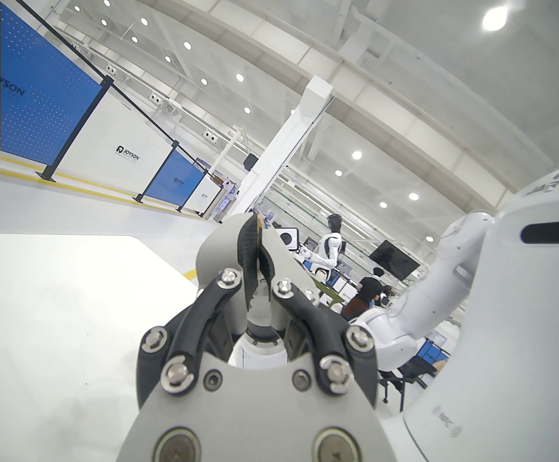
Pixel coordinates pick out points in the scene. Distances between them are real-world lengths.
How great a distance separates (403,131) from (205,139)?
4.967 meters

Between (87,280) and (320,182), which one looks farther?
(320,182)

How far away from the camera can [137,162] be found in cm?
281.6

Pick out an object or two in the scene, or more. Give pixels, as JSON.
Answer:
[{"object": "thin brass key", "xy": [260, 250]}]

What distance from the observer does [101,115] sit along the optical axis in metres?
1.996

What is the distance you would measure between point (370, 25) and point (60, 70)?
355.3cm

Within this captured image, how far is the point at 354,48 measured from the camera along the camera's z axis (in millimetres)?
2962

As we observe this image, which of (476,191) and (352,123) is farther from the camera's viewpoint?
(352,123)

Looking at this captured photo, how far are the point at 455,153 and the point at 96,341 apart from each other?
186.92 inches

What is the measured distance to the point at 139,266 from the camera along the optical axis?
57.3 cm

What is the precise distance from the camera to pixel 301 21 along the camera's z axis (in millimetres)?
3168

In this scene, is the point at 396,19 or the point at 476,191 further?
the point at 476,191

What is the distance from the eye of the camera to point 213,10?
11.507 ft

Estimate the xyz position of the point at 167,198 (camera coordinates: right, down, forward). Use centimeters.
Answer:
(-188.1, -67.8, 398.7)

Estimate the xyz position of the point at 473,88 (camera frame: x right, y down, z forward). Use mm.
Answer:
(2715, -1891, 2438)

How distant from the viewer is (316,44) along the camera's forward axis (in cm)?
331.8

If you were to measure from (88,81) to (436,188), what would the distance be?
564.7 cm

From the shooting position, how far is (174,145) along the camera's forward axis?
3.214 meters
